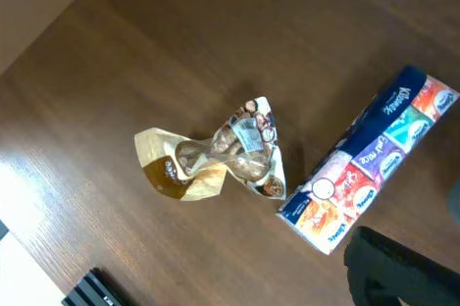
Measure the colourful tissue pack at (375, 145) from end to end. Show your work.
Actual size: about 26.3 cm
Edges: (302, 234), (432, 78)
Size in pixels = sqrt((432 - 302)^2 + (234 - 78)^2) = 203 px
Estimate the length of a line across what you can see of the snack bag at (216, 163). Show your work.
Actual size: about 17.8 cm
Edges: (151, 182), (278, 146)
Size in pixels = sqrt((278 - 151)^2 + (182 - 146)^2) = 132 px
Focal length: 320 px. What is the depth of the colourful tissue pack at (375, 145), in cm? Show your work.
Distance = focal length * actual size / size in pixels = 320 * 26.3 / 203 = 41.5 cm
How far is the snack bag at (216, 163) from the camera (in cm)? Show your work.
Distance = focal length * actual size / size in pixels = 320 * 17.8 / 132 = 43.2 cm
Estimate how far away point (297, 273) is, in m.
0.435
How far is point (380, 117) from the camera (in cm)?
40.8
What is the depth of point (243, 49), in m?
0.513
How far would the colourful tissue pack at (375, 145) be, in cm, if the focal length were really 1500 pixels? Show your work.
Distance = focal length * actual size / size in pixels = 1500 * 26.3 / 203 = 194.3 cm
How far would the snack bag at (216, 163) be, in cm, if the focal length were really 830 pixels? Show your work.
Distance = focal length * actual size / size in pixels = 830 * 17.8 / 132 = 111.9 cm
